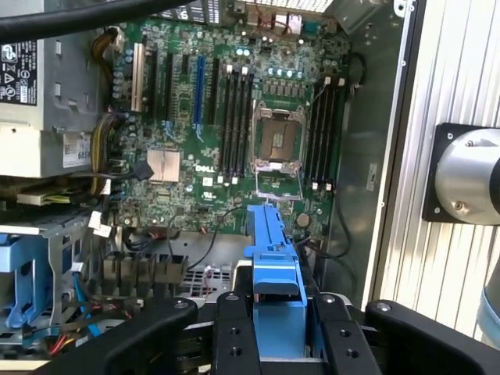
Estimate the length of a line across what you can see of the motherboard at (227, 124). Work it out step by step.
Real size: about 26.2 cm
Edges: (224, 212), (232, 25)
Size in pixels = sqrt((232 - 224)^2 + (212 - 25)^2) = 187 px
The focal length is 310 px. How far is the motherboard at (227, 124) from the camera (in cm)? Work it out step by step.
Distance from the camera = focal length * real size / size in pixels = 310 * 26.2 / 187 = 43.4 cm
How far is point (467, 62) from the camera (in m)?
0.48
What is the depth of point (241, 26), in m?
0.42
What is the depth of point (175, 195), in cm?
44.4
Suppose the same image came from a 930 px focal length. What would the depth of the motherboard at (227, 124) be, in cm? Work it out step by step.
Distance from the camera = focal length * real size / size in pixels = 930 * 26.2 / 187 = 130.3 cm
